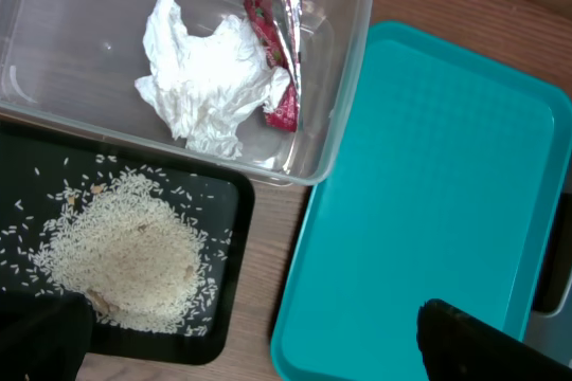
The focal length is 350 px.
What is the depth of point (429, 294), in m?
0.40
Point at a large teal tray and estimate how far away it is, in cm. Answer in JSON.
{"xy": [432, 204], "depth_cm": 40.3}
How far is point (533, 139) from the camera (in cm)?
42.6
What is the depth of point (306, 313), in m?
0.38
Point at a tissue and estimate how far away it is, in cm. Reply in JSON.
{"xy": [214, 80], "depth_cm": 32.7}
